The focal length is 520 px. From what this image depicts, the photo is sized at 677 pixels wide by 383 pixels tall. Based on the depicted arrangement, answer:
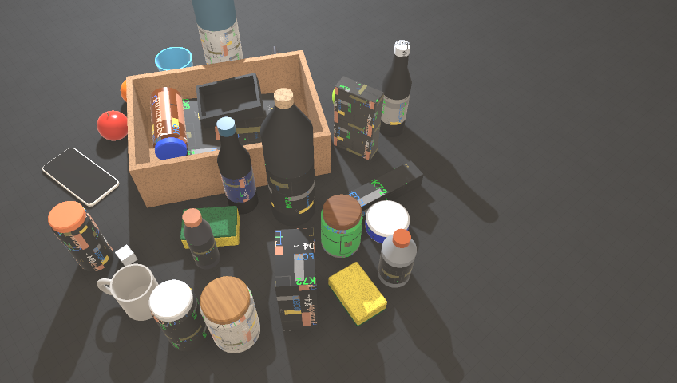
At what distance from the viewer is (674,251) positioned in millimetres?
1016

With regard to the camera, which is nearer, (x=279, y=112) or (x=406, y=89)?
(x=279, y=112)

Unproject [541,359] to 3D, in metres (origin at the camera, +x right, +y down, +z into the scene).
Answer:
(0.344, 0.285, 0.887)

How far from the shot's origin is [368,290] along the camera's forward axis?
923mm

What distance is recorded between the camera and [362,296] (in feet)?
3.003

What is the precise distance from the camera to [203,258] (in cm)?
94.3

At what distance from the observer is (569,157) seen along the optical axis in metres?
1.151

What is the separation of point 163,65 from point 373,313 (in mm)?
741

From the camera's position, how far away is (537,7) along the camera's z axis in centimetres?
147.4

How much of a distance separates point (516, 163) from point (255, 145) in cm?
56.2

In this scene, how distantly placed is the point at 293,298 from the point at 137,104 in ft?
1.914

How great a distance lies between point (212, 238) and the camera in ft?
3.038

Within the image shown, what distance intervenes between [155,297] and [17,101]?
2.423ft

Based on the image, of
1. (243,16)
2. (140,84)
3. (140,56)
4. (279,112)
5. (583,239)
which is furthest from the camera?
(243,16)

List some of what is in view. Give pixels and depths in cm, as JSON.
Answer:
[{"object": "bottle", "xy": [235, 168], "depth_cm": 93.5}, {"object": "block", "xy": [126, 255], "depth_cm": 96.1}, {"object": "mug", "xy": [132, 288], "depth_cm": 93.6}, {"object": "jar", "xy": [341, 226], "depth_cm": 90.5}]

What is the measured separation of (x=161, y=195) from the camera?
3.398ft

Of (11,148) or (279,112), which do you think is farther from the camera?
(11,148)

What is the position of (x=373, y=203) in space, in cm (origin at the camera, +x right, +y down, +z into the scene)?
(6.8, 2.3, 103.1)
